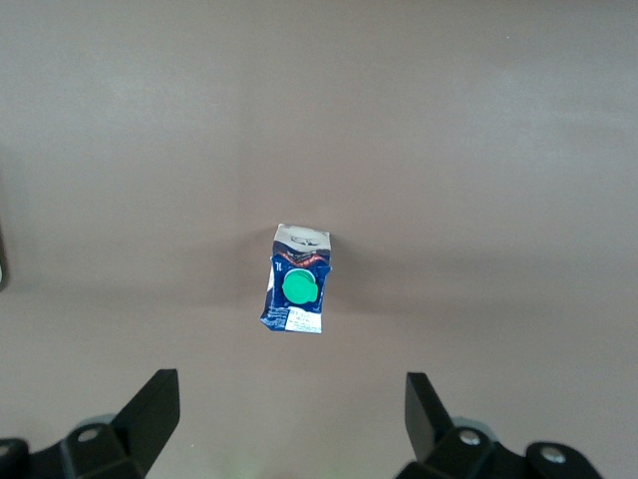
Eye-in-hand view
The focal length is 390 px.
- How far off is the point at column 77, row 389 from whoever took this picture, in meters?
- 0.611 meters
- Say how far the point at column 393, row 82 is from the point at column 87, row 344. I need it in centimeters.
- 60.1 centimeters
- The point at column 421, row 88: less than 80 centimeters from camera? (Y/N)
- Y
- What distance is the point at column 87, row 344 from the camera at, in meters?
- 0.595 meters
